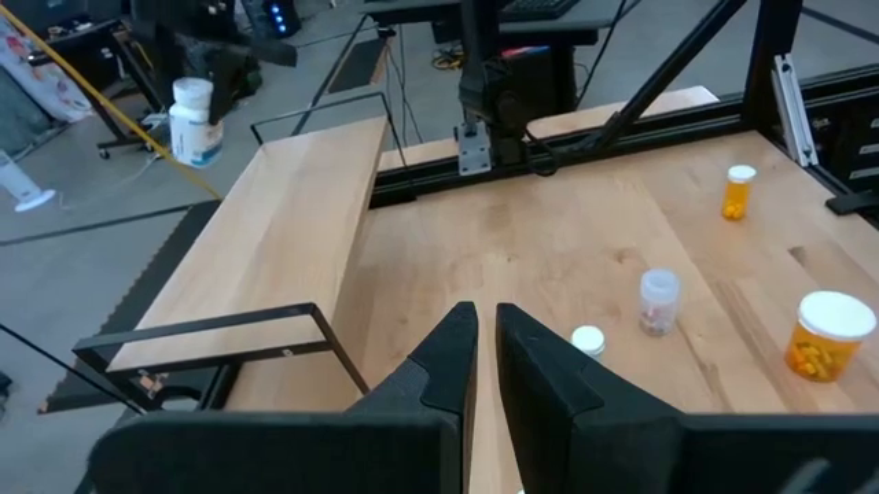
Query: How much lateral travel brings the tool tip in line with the white cap at (x=838, y=317)? I need it in centimetres. Round it. Just the number. Use signs: + is right.
Result: +29
Query: Still short of the white cap at (x=838, y=317) after the jaws advance 30 cm straight ahead?
Result: No.
